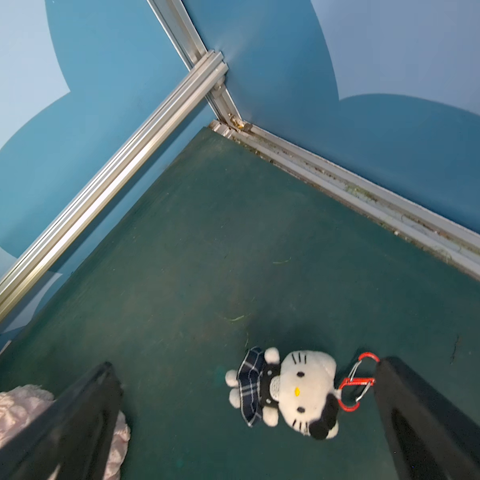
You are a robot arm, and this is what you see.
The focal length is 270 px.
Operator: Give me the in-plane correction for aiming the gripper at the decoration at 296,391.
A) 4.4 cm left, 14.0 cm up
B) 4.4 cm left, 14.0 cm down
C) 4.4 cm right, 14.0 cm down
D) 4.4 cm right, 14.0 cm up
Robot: C
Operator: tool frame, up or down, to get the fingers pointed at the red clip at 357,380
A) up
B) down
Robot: B
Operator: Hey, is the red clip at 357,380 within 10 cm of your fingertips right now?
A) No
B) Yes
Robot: A
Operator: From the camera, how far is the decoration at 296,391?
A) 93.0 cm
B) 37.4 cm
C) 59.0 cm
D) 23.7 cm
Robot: D
